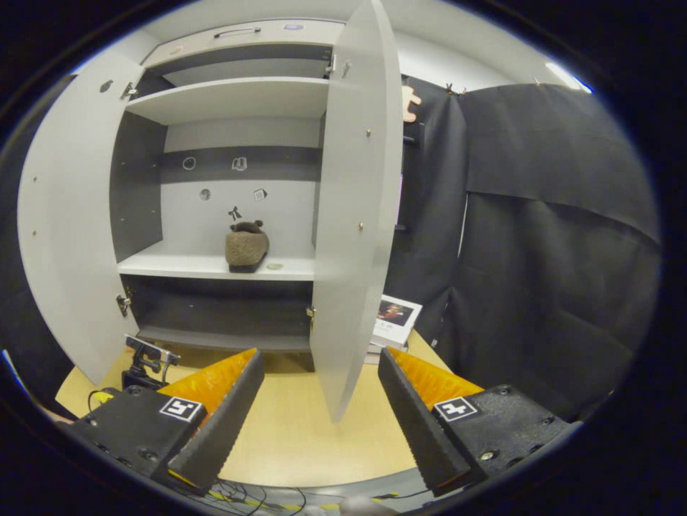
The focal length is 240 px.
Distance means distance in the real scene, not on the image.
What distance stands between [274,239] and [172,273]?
0.358m

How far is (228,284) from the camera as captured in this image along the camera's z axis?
2.200ft

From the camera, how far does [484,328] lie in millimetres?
935

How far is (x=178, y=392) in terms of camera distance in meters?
0.068

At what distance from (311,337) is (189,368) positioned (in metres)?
0.366

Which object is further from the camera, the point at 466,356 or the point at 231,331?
the point at 466,356

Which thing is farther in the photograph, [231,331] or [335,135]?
[231,331]

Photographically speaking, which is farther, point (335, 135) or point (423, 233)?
point (423, 233)

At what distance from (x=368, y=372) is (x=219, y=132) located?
0.911 meters

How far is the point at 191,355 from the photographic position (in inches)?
19.43

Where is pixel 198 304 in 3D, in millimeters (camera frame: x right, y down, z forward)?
(-428, 159, 570)

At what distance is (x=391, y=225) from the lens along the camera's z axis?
0.590 feet

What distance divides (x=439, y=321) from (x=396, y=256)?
56.7cm

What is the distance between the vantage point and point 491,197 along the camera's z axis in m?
0.860

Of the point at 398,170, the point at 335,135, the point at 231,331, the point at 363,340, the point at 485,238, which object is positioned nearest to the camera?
the point at 398,170

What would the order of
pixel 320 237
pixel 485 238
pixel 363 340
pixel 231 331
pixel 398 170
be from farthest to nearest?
pixel 485 238 → pixel 231 331 → pixel 320 237 → pixel 363 340 → pixel 398 170

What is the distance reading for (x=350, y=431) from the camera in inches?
13.72

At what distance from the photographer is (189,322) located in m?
0.474

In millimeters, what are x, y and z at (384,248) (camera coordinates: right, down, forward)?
(34, -9, 185)

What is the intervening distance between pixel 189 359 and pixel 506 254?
4.093ft

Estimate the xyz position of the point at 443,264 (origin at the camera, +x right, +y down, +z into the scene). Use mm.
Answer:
(529, 38, 1129)

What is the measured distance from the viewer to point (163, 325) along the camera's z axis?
0.431 meters

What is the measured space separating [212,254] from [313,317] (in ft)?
1.037
